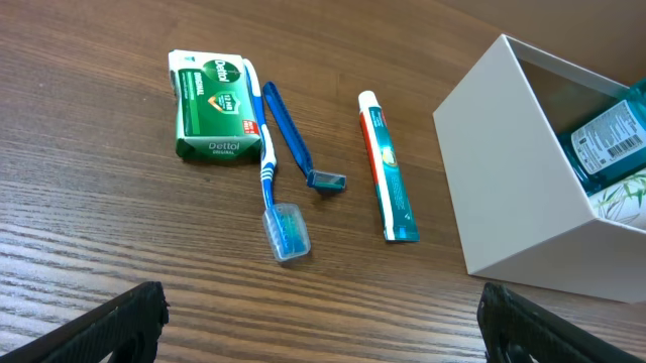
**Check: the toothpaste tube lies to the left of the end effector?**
No

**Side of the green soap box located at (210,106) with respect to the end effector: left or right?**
I'm going with left.

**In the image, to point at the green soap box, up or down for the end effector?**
Up, in the image.

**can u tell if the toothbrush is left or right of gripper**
I'm going with left.

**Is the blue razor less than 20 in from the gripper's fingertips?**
Yes

